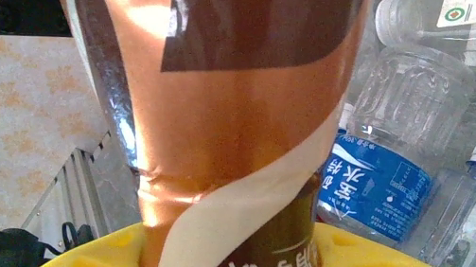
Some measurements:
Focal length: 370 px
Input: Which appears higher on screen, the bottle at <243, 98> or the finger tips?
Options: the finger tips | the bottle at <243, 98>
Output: the bottle at <243, 98>
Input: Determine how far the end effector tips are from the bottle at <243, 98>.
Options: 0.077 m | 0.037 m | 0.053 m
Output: 0.053 m
